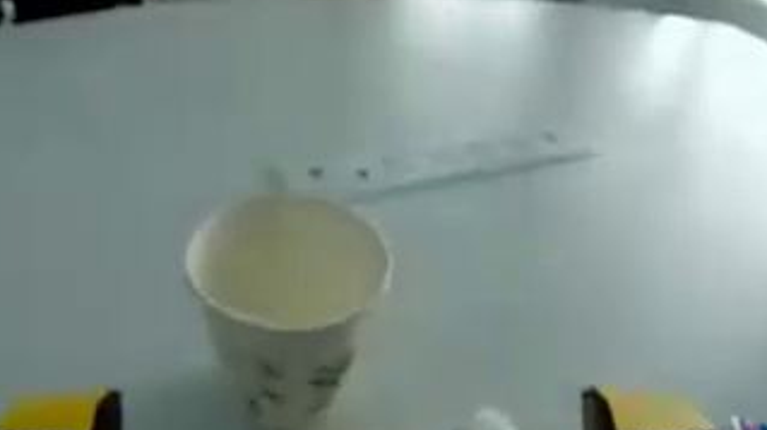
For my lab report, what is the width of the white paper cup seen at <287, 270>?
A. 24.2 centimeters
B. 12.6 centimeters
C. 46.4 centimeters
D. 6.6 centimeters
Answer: D. 6.6 centimeters
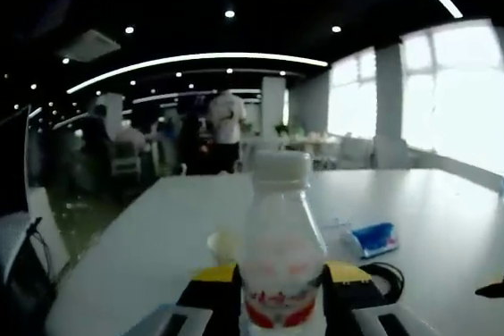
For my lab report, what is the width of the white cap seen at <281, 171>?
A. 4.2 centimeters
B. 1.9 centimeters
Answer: B. 1.9 centimeters
